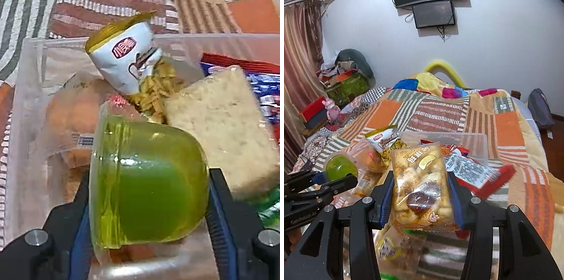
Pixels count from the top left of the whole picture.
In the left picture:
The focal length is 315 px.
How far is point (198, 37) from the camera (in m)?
0.229
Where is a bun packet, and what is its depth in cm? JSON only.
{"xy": [73, 125], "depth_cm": 16.3}
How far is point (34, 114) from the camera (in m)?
0.169
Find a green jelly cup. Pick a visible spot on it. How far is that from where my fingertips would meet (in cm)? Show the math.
Where the fingertips would meet: at (154, 180), depth ≈ 13.1 cm
Green jelly cup: at (147, 181), depth ≈ 9.7 cm
Ahead = object depth - fingertip depth = 9.7 - 13.1 = -3.4 cm
Right of the fingertips ≈ -0.2 cm
Down from the fingertips ≈ -0.9 cm
Total distance = √(ahead² + right² + down²) = √((-3.4)² + (-0.2)² + (-0.9)²) = 3.5 cm
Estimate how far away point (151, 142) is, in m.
0.103
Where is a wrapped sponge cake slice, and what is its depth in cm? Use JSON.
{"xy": [227, 131], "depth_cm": 17.4}
